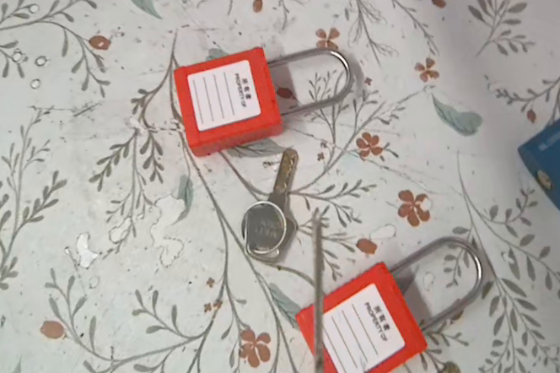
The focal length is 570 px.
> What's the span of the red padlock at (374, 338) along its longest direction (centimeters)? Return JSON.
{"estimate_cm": 8.3}
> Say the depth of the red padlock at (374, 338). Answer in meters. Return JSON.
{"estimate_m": 0.241}
